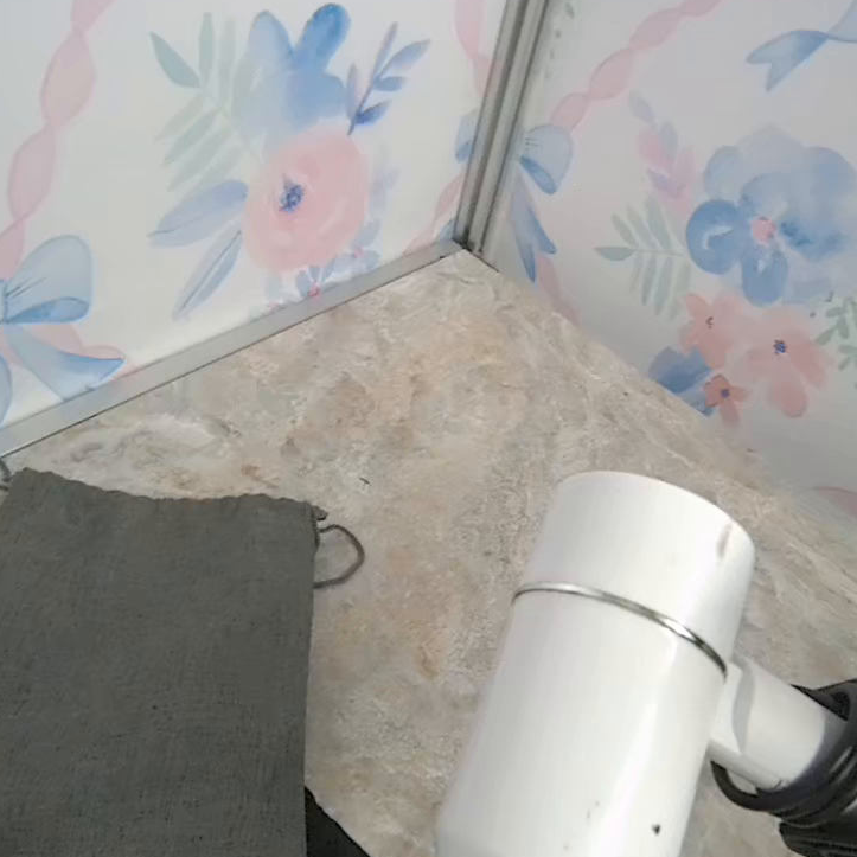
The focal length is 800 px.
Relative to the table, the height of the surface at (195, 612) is 21 millimeters.
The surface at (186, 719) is 25 millimeters above the table.
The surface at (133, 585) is 18 millimeters above the table.
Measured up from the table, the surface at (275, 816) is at 28 millimeters.
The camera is 414 millimeters above the table.
